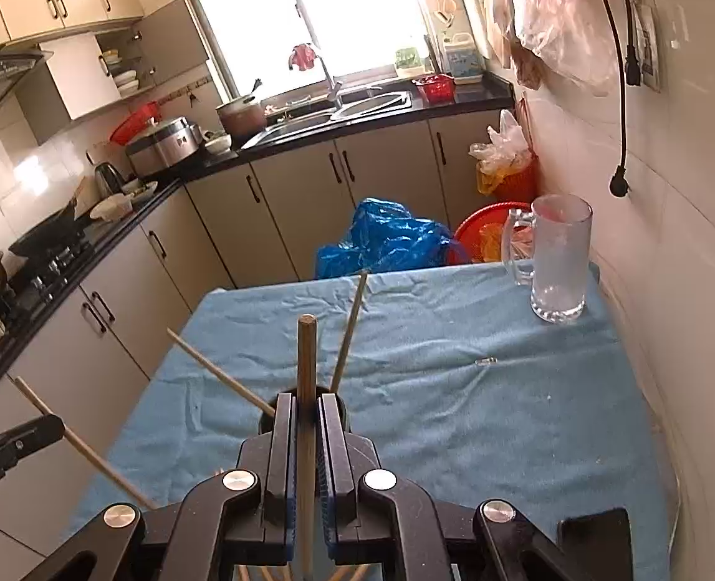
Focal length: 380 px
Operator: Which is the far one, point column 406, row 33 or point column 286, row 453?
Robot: Point column 406, row 33 is the more distant one.
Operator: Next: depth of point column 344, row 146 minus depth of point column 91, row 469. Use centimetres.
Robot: Looks like 49.9 cm.
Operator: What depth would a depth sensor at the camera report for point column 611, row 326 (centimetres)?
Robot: I'd estimate 43.3 cm.
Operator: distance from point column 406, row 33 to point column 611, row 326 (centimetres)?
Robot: Around 175.5 cm.
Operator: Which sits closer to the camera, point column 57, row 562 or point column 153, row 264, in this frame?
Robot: Point column 57, row 562, it seems.
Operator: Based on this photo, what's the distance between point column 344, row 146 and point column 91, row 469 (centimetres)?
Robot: Straight line: 146.3 cm.
